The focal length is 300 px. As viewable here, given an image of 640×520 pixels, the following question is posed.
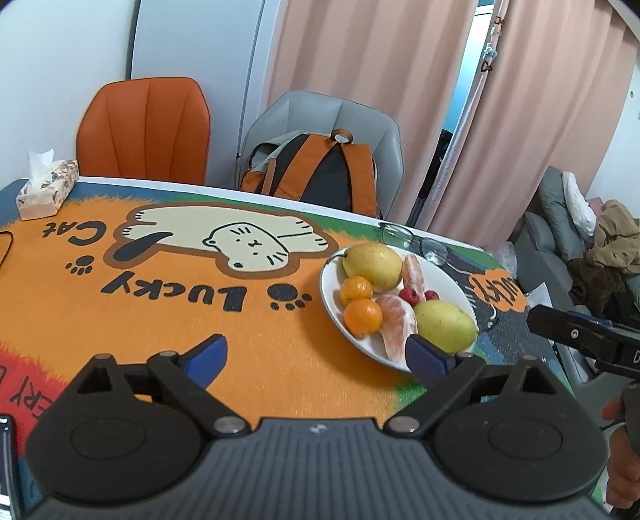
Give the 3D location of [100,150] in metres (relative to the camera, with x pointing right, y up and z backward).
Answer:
(-0.710, 0.381, -0.727)

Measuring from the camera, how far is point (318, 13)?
1.040 meters

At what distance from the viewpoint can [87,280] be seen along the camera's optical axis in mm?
290

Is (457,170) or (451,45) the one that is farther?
(457,170)

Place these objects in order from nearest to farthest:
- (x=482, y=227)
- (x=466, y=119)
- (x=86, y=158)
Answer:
(x=86, y=158) < (x=466, y=119) < (x=482, y=227)

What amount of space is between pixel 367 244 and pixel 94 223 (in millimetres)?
415

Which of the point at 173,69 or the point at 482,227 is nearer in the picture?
the point at 173,69

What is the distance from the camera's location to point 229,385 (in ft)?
0.825

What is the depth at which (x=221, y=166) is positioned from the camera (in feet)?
3.456

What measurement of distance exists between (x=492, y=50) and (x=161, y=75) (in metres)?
1.563

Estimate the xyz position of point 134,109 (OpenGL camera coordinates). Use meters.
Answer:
(-0.618, 0.532, -0.764)

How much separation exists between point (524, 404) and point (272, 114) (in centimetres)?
89.9

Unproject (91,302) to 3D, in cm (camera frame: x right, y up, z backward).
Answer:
(-26.1, -4.2, -27.0)

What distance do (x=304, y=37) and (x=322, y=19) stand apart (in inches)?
5.20

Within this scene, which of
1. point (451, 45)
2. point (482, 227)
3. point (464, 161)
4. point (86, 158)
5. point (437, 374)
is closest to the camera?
point (437, 374)

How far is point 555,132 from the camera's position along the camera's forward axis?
52.57 inches

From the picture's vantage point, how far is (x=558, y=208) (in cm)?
153.3

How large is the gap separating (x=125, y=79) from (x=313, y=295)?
1.134 metres

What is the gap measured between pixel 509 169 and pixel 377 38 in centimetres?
111.4

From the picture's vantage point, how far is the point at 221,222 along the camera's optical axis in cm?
44.4

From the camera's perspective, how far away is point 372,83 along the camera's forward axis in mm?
1273

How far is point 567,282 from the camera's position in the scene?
1.338m

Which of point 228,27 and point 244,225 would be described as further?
point 228,27
